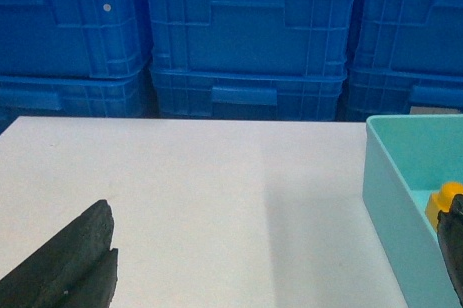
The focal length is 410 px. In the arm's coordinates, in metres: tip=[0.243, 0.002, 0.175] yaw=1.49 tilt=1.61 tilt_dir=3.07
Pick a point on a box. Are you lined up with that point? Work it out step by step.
Box: pixel (396, 195)
Going straight down, the gripper lands: below the picture
Offset right in the picture: about 0.125 m
Offset up in the picture: about 0.204 m
Picture right, in the arm's axes = (cos(yaw), sin(yaw)) = (cos(1.49), sin(1.49)) = (0.081, 0.997)
Picture up, in the arm's axes = (-sin(yaw), cos(yaw)) = (-0.997, 0.081)
Move = offset right * picture right + offset up * picture up = 0.125 * (0.081, 0.997) + 0.204 * (-0.997, 0.081) = (-0.193, 0.141) m
Goal = tip + move = (0.243, 0.002) + (-0.193, 0.141) = (0.050, 0.143) m
Distance to move = sqrt((-0.193)^2 + 0.141^2) = 0.239 m
Lined up (within 0.02 m)? 0.239 >= 0.02, so no
